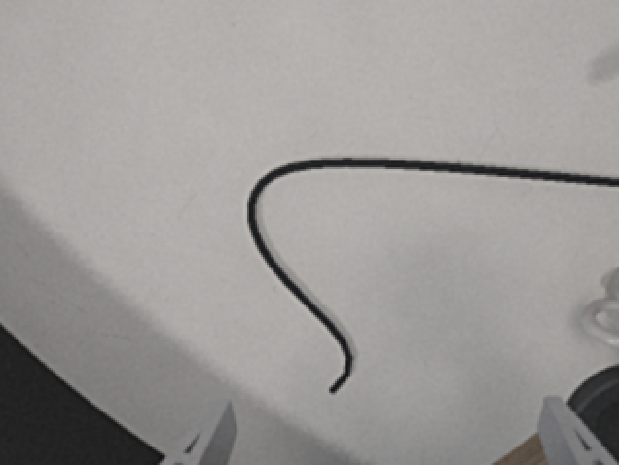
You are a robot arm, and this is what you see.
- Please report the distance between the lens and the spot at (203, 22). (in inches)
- Around 10.5in
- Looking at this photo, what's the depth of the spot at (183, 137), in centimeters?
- Around 29.4cm
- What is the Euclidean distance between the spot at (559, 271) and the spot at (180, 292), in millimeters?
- Around 278mm
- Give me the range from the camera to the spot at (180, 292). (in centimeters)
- Around 33.7cm
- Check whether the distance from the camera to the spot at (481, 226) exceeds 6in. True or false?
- True
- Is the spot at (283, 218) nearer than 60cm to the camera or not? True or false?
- True
